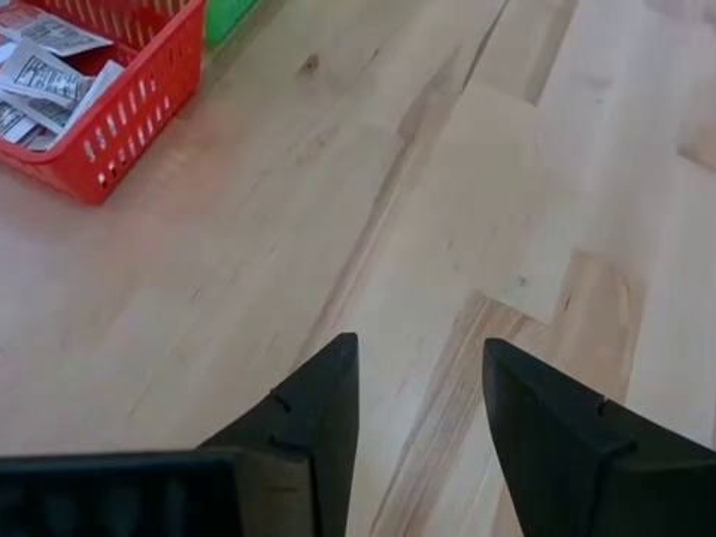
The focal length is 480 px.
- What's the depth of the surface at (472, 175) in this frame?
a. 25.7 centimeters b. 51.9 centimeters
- a
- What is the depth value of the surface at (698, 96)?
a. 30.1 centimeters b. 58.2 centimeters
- a
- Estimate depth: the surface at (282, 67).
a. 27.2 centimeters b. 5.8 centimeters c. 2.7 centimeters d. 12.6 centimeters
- a
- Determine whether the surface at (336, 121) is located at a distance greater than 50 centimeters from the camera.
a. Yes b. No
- b
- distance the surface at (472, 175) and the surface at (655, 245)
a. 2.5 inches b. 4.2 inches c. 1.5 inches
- b
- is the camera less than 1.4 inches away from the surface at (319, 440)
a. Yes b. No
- b
